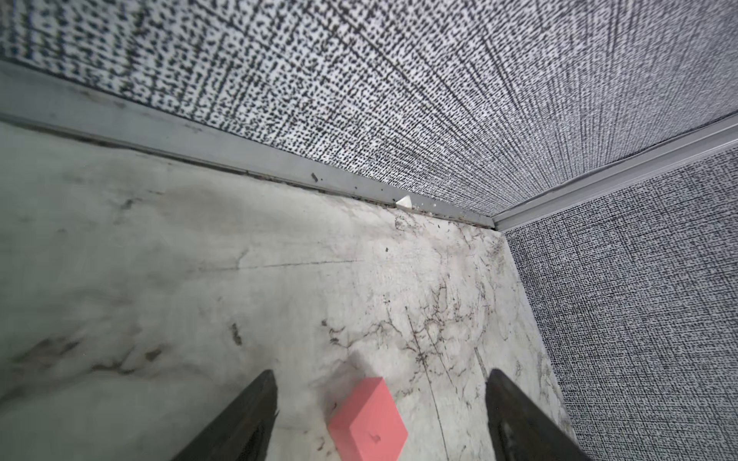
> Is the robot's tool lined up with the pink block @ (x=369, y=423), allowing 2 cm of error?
no
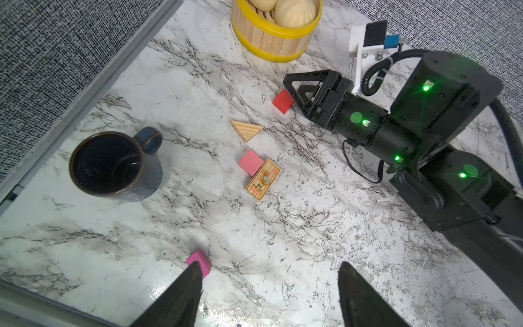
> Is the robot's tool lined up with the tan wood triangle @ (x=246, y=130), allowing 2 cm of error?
no
